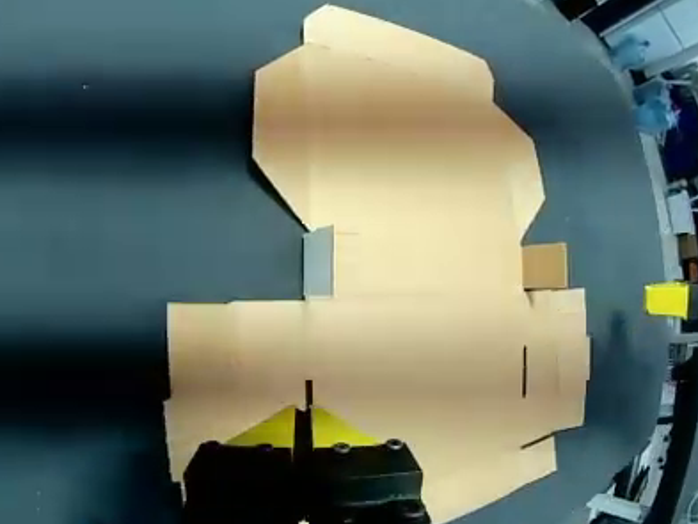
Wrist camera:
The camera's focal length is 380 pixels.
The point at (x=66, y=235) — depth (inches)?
~6.2 in
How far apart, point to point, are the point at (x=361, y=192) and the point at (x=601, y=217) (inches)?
~13.4 in
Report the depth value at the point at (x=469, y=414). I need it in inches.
~10.0 in
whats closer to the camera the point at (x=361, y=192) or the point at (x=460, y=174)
the point at (x=361, y=192)
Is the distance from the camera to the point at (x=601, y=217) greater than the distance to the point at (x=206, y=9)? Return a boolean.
true
